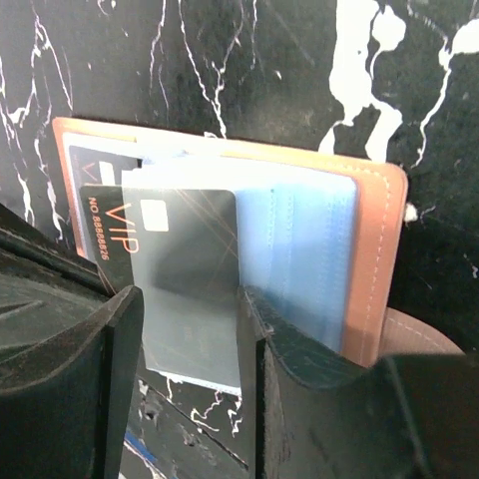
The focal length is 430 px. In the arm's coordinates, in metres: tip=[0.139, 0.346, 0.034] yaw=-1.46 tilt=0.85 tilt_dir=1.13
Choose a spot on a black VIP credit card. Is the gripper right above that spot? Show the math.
Black VIP credit card: pixel (163, 232)
Where the gripper would land: (199, 287)
Error right in the picture ~ -0.012 m
Error up in the picture ~ 0.019 m
Picture right, in the arm's axes = (cos(yaw), sin(yaw)) = (cos(-1.46), sin(-1.46)) = (0.111, -0.994)
Picture up, in the arm's axes = (-sin(yaw), cos(yaw)) = (0.994, 0.111)
Move = error right * picture right + error up * picture up = -0.012 * (0.111, -0.994) + 0.019 * (0.994, 0.111) = (0.018, 0.014) m
Goal = tip + move = (0.139, 0.346) + (0.018, 0.014) = (0.157, 0.360) m
Distance to move = sqrt(0.018**2 + 0.014**2) = 0.023 m
Lined up (within 0.02 m)? 0.023 >= 0.02, so no
